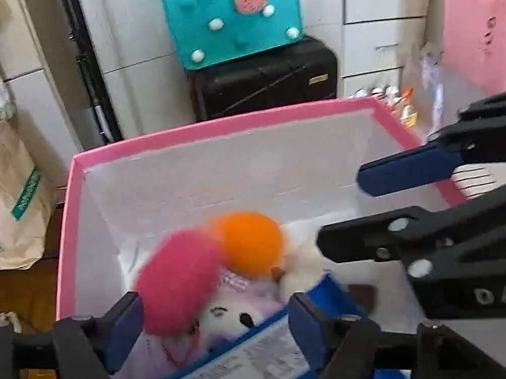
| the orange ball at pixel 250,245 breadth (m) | 0.039 |
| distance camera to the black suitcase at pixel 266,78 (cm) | 80.0 |
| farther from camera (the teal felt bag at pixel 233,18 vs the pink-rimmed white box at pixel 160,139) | teal felt bag |
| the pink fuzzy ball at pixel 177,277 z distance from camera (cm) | 19.8 |
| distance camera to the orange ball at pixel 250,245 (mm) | 221 |
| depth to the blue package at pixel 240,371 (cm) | 18.2 |
